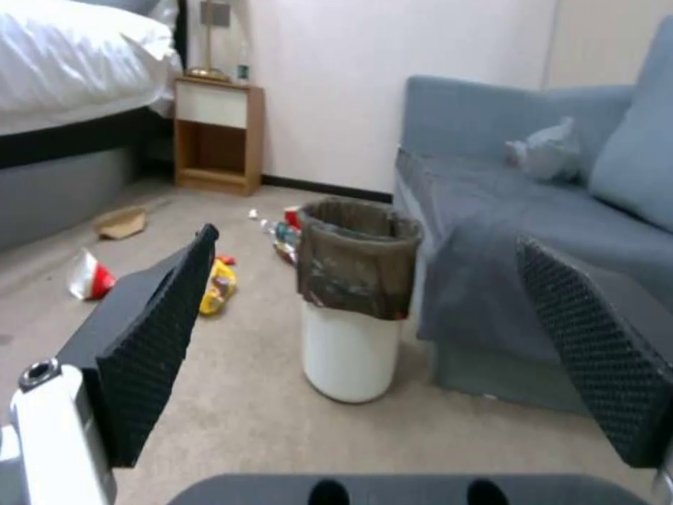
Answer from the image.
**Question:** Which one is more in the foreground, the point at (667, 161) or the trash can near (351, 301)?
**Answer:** the trash can near (351, 301)

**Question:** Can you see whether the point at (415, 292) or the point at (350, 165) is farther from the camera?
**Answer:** the point at (350, 165)

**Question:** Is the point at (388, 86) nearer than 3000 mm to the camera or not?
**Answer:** yes

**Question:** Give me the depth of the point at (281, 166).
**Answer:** 2106 mm

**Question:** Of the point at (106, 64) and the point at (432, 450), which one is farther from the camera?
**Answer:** the point at (106, 64)

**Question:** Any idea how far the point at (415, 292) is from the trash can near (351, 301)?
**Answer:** 213 mm

